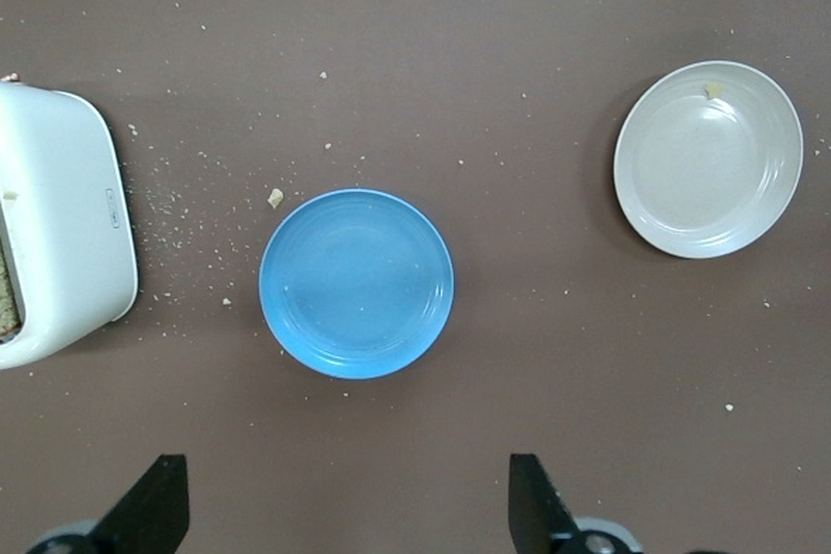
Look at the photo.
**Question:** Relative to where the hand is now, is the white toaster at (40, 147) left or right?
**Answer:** left

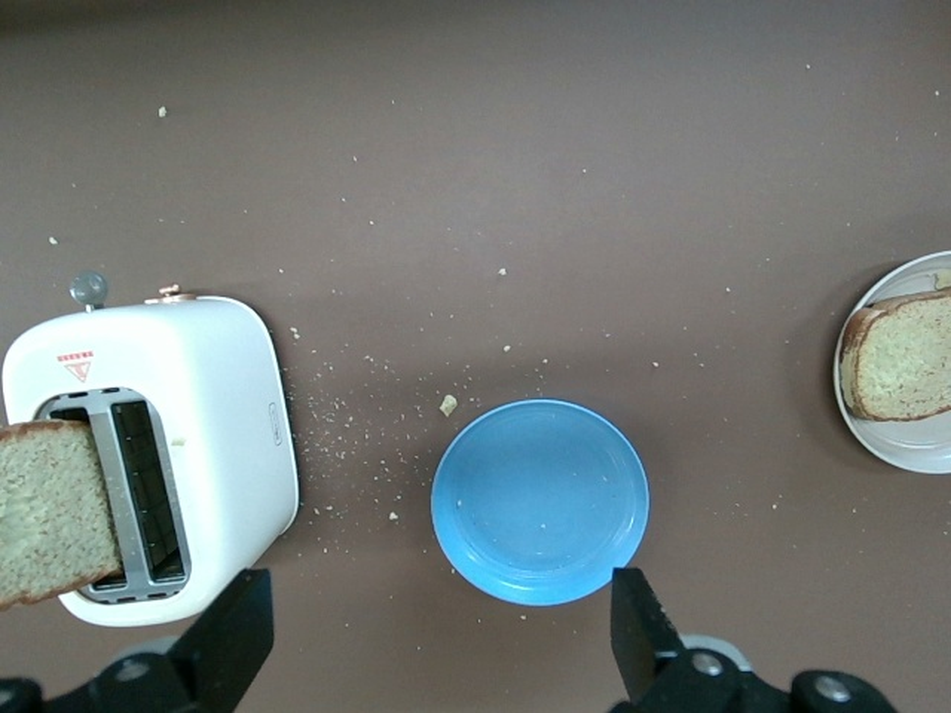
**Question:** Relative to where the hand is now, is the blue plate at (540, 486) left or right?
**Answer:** right

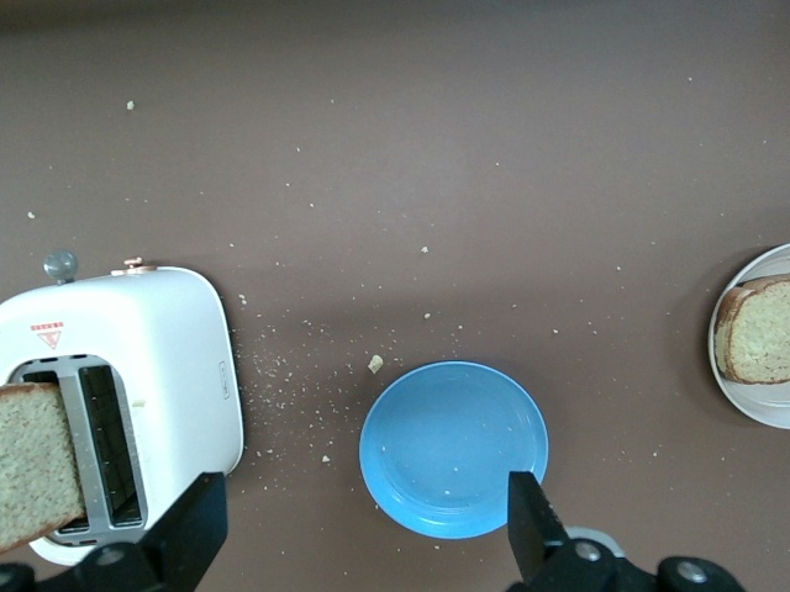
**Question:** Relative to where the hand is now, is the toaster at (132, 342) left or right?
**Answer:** left

